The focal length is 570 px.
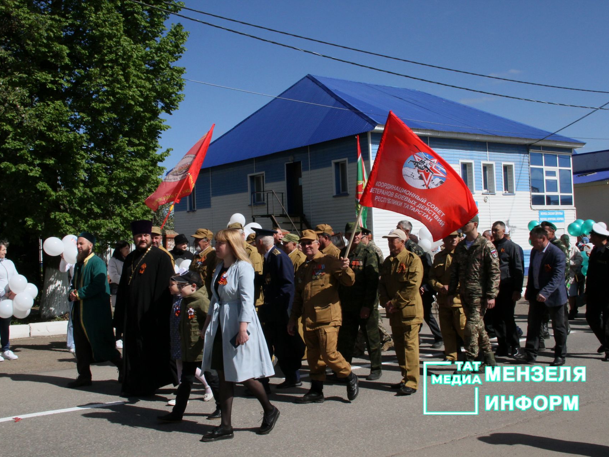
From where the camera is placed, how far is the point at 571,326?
37.9 feet

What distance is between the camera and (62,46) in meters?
12.8

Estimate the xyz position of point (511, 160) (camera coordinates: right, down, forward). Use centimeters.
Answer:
(908, -297, 2519)

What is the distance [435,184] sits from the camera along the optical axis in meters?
6.67

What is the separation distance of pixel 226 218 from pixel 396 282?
71.7ft

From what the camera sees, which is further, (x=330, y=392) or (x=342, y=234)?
(x=342, y=234)

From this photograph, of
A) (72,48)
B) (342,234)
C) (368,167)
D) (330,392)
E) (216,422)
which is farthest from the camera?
(368,167)

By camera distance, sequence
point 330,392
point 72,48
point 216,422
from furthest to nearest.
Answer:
point 72,48, point 330,392, point 216,422

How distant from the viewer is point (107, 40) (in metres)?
13.4

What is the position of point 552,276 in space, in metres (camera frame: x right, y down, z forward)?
(3.44, 0.67, 7.94)

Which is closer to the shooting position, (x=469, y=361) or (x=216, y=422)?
(x=216, y=422)

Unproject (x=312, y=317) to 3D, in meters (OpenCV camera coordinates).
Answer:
(0.08, 0.95, 6.07)

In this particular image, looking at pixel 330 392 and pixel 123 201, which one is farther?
pixel 123 201

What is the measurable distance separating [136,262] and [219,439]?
249 centimetres

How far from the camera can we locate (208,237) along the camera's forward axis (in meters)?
8.35

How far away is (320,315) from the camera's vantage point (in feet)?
19.8

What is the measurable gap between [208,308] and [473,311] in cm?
346

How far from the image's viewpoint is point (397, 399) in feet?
20.3

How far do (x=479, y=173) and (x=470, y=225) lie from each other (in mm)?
17437

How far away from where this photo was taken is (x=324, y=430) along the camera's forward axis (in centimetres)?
517

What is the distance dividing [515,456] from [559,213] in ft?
81.7

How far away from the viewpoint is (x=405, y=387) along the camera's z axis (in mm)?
6299

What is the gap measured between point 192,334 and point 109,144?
30.9 feet
